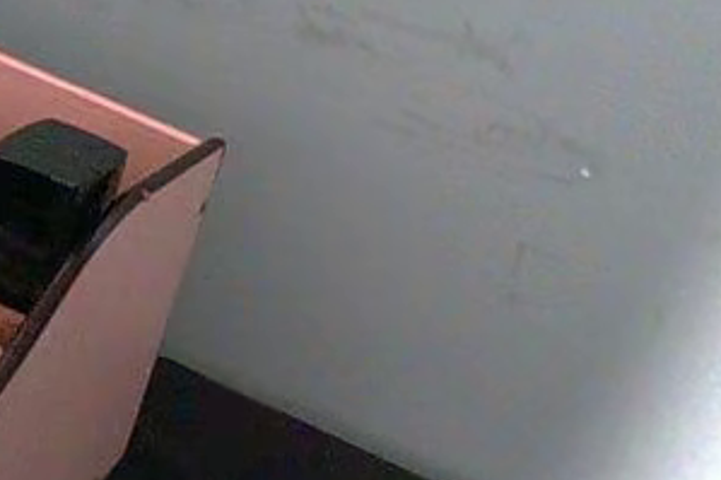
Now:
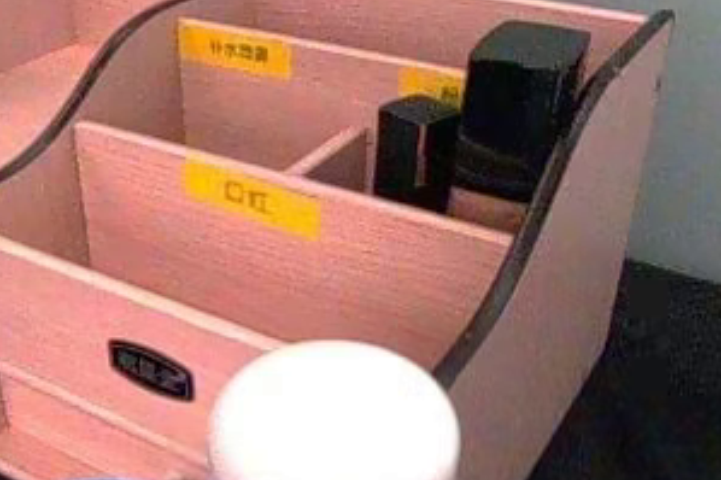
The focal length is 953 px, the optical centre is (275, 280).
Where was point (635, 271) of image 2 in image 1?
[168, 371]
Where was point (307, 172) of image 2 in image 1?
out of view
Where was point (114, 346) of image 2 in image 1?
out of view
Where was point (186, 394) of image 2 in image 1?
out of view
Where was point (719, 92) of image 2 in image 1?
[273, 218]
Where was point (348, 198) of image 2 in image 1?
out of view
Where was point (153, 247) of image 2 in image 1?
out of view
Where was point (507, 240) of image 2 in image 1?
out of view
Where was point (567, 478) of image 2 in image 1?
out of view
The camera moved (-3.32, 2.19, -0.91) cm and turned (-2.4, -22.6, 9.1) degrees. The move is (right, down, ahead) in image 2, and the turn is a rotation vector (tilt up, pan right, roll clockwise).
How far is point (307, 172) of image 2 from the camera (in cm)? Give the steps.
In image 1: out of view, so can't triangulate
Estimated depth ≈ 30.1 cm
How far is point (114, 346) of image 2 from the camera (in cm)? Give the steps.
In image 1: out of view, so can't triangulate
Estimated depth ≈ 27.1 cm
